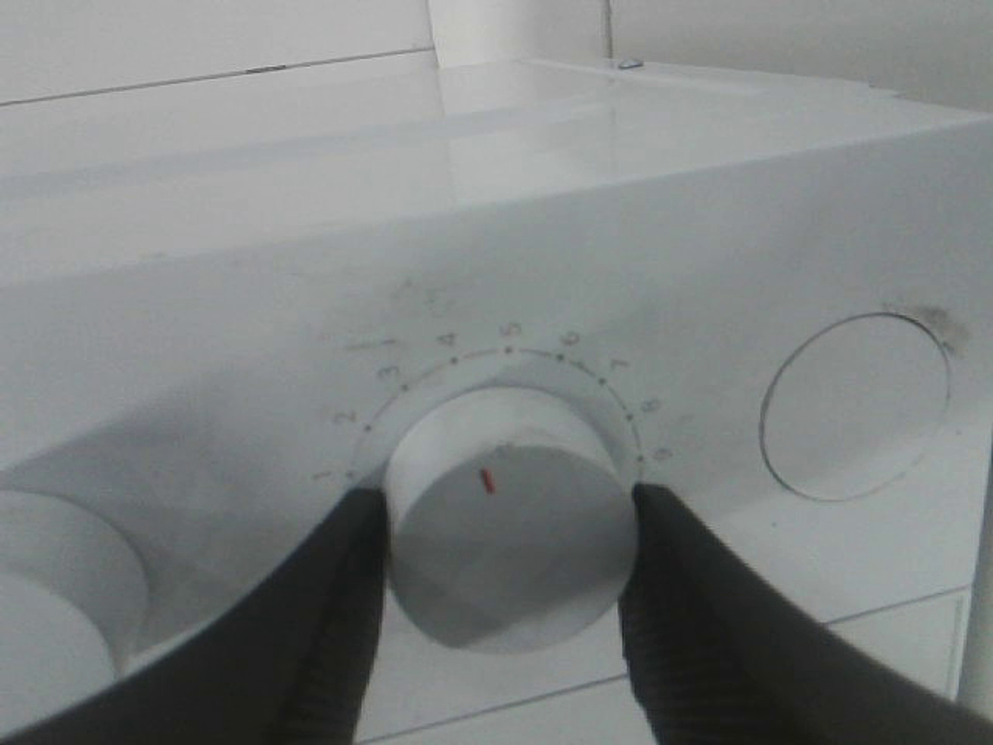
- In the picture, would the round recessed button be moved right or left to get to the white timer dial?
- Left.
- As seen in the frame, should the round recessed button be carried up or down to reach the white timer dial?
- Down.
